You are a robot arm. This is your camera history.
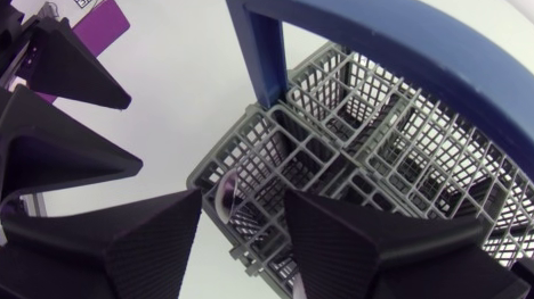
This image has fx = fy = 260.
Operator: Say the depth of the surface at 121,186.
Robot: Around 29.0 centimetres
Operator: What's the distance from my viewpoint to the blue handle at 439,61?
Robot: Around 3.5 centimetres
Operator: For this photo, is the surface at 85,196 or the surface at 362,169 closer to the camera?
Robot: The surface at 362,169
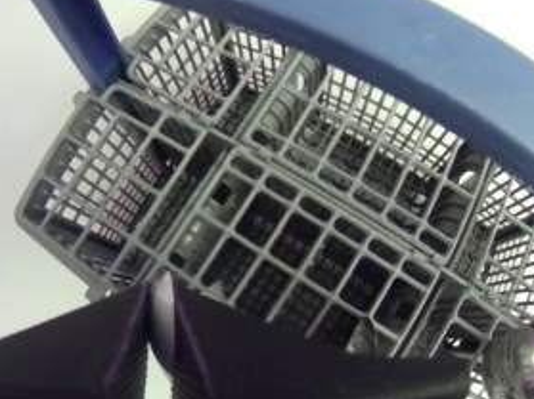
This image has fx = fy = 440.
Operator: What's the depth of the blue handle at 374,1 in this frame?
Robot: Around 6.1 centimetres
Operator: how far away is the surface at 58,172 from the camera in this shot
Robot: Around 16.4 centimetres
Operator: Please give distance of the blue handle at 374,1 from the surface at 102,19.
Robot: Around 10.5 centimetres
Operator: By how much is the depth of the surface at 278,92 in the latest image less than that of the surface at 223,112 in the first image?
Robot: 13.4 centimetres
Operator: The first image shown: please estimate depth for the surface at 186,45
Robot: Around 35.3 centimetres
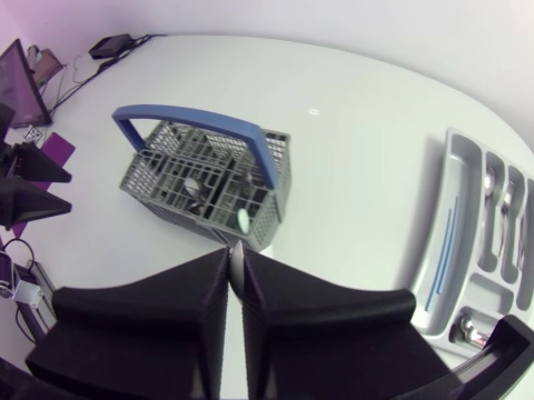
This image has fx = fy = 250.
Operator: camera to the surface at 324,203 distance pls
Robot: Around 40.5 centimetres
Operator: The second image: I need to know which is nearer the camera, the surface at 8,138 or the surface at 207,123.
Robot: The surface at 207,123
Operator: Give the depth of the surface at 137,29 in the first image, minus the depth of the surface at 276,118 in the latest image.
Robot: -9.9 centimetres
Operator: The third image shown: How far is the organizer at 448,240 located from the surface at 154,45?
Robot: Around 106.7 centimetres
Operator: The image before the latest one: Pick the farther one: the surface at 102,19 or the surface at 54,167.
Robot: The surface at 54,167
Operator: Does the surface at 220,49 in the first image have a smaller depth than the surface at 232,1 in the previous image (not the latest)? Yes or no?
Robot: No
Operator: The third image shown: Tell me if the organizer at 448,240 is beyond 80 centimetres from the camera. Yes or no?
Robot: No
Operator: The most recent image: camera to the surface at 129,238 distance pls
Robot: Around 42.4 centimetres
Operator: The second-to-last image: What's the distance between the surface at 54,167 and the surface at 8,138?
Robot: Around 18.1 centimetres
